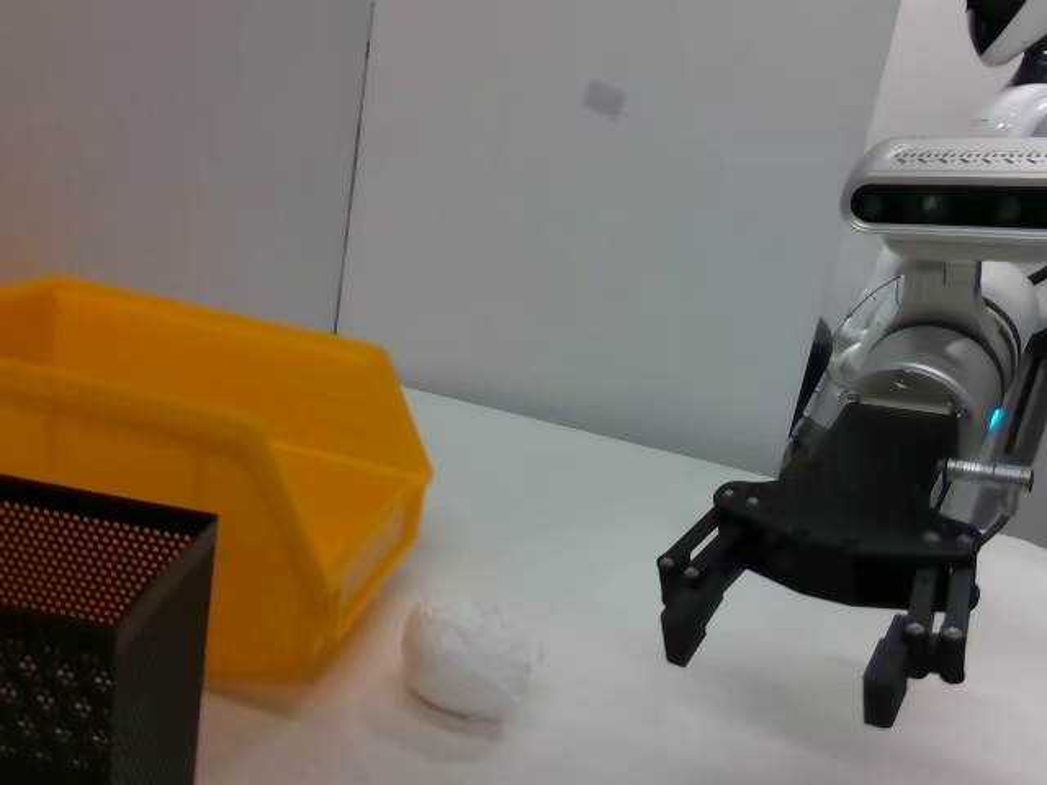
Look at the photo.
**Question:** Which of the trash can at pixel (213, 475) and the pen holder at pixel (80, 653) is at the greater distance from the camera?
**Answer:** The trash can.

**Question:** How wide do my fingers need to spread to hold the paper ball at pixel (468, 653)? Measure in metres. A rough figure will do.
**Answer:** 0.06 m.

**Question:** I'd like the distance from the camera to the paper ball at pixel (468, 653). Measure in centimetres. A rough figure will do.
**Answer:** 42 cm.

